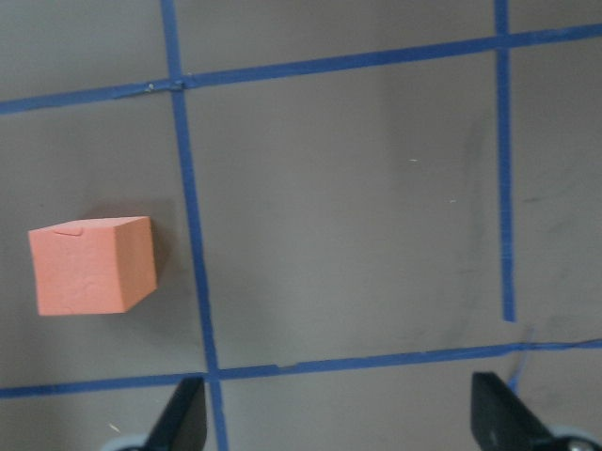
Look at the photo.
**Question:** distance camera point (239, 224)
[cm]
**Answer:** It's about 35 cm away.

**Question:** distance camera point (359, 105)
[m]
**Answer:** Roughly 0.33 m from the viewpoint.

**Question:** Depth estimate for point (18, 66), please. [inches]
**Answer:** Somewhere near 13 in.

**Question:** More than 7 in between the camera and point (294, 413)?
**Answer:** yes

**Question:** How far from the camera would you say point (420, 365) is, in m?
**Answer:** The camera is 0.36 m from point (420, 365).

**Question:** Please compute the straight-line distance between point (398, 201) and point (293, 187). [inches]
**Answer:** roughly 3 in

